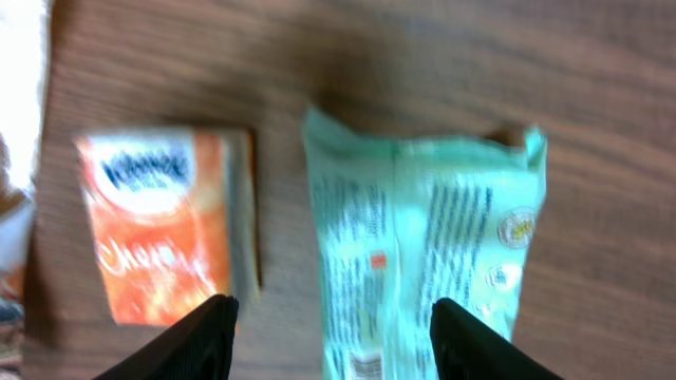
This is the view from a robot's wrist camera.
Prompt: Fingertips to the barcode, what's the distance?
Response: roughly 4.8 cm

